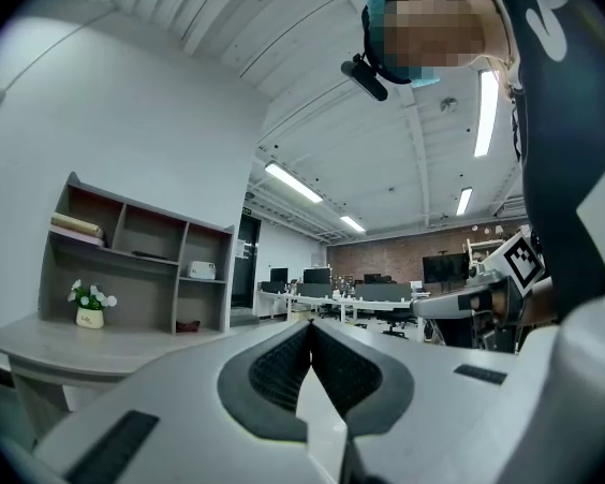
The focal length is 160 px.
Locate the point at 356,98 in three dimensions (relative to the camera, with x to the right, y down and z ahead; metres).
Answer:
(0.615, -1.684, 1.467)

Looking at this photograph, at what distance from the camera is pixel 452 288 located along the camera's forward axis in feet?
11.29

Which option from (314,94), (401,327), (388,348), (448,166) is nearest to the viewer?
(388,348)

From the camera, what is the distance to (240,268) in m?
4.20

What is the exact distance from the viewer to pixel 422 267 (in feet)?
13.57

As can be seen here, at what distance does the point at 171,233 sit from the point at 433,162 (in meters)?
3.63

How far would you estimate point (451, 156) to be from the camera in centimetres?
197.2

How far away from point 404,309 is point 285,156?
132.51 inches

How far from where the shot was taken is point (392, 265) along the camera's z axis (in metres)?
4.68

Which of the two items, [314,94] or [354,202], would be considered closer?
[314,94]

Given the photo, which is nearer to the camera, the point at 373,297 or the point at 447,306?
the point at 447,306

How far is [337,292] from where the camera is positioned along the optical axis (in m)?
2.83

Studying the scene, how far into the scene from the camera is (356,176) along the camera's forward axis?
2.87 m

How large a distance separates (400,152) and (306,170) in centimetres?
164.2

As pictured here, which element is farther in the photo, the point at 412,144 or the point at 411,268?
the point at 411,268

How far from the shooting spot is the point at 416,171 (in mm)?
2484

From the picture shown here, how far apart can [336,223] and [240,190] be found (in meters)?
4.13

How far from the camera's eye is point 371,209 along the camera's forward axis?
400.7cm

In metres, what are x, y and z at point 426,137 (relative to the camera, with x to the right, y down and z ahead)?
(1.835, -1.566, 1.803)

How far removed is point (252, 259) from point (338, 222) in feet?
9.15

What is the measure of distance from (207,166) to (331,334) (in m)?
1.23

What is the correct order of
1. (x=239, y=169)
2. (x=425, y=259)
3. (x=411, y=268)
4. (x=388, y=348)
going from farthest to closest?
(x=411, y=268) > (x=425, y=259) > (x=239, y=169) > (x=388, y=348)

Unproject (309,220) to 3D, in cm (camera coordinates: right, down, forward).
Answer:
(19.7, -60.8, 454.6)
